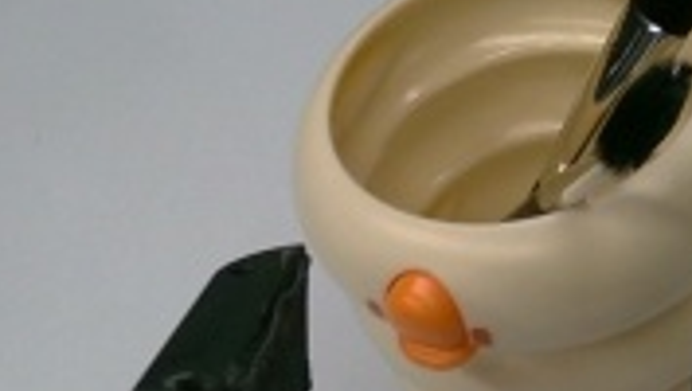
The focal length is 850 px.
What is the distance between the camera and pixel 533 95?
8.68 inches

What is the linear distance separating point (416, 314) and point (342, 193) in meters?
0.03

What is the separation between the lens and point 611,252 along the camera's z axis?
0.14m

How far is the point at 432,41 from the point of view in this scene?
8.23 inches

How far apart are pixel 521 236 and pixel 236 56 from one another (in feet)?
0.83

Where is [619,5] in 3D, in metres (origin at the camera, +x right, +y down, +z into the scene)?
(0.064, -0.044, 0.195)

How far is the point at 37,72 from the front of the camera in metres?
0.43

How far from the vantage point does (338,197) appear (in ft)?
0.55

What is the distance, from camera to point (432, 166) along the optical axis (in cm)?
22.2

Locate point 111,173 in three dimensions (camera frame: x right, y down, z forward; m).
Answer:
(-0.095, -0.008, 0.360)

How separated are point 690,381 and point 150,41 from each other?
1.005 ft

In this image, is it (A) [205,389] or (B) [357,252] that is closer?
(A) [205,389]

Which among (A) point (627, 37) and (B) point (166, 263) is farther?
(B) point (166, 263)

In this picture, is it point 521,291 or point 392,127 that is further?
point 392,127

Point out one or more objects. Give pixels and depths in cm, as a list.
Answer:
- cup [533,228]: 14.7 cm

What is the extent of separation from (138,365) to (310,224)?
0.453 ft

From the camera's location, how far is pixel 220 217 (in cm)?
32.0

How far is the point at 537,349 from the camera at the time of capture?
155 mm
